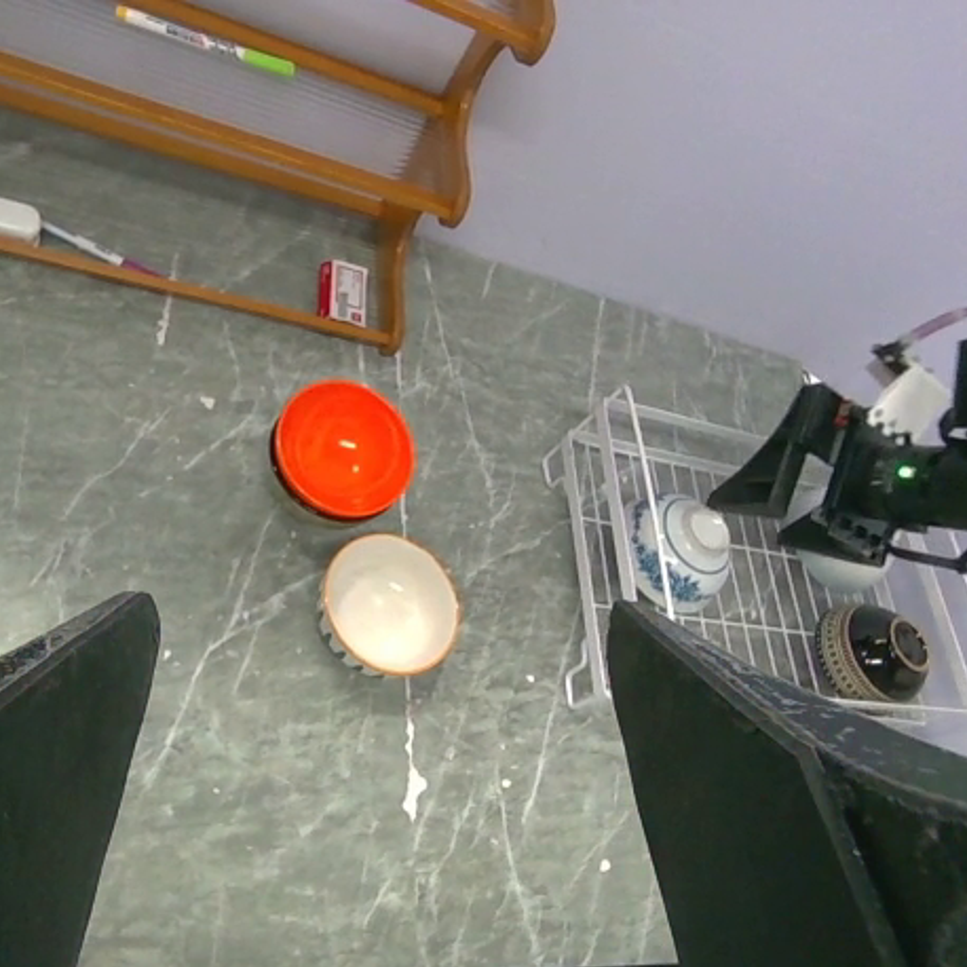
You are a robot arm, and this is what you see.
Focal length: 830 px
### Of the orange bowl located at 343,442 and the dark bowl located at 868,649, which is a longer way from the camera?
The dark bowl is further away.

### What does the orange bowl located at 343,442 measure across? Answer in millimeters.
Around 112 millimeters, I'd say.

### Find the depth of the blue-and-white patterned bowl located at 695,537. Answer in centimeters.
The camera is 73.0 centimeters from the blue-and-white patterned bowl located at 695,537.

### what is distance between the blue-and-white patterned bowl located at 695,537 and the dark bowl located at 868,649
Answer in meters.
About 0.221 meters apart.

